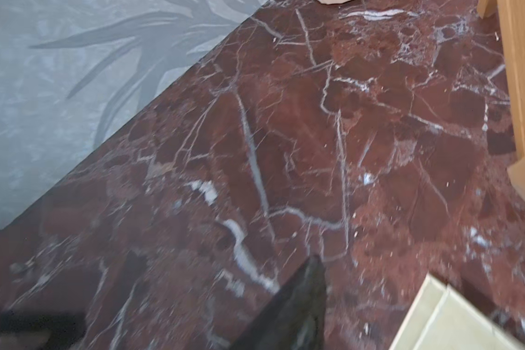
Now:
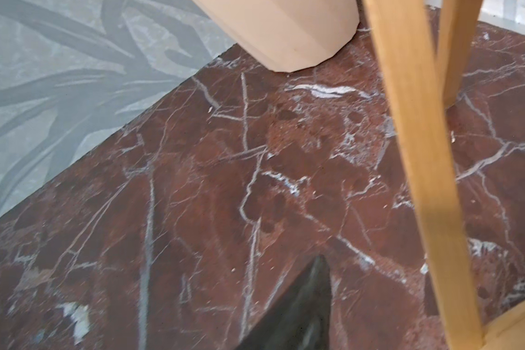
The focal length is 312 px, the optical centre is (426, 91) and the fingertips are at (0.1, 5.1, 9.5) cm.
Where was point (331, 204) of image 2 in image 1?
[398, 94]
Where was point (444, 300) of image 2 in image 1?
[523, 115]
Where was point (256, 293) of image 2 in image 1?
[349, 158]
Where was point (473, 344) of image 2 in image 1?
out of view
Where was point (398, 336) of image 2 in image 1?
[470, 170]
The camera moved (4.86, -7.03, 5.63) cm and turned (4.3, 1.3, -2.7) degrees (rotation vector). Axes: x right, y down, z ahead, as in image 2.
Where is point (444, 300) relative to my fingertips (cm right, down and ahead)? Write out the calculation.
In image 1: (523, 115)
Lens distortion: small
Corrected for the turn = (523, 115) rotated by (-4.3, -1.3, 2.7) degrees = (514, 143)
Disparity in y = 143 - 300 = -157 px
Pixels from centre = 143 - 91 = 52 px
Depth = (focal length × move down - pixels from centre × move ahead) / disparity = (312 × (-7.03) - 52 × 5.63) / (-157) = (-2193.36 - 292.76) / (-157) = -2486.12 / (-157) = 15.8 cm
Right of the camera ≈ 0.9 cm
Down from the camera ≈ 9.9 cm
Offset = (right, down, depth) - fingertips = (0.9, 9.9, 15.8) - (0.1, 5.1, 9.5) = (0.8, 4.8, 6.3) cm
Between the fingers? no
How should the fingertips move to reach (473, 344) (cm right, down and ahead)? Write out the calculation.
In image 1: out of view, so can't triangulate
Depth ≈ 16.3 cm
Right of the camera ≈ 2.4 cm
Down from the camera ≈ 12.3 cm
Offset = (right, down, depth) - fingertips = (2.4, 12.3, 16.3) - (0.1, 5.1, 9.5) = (2.3, 7.2, 6.8) cm
Between the fingers? no
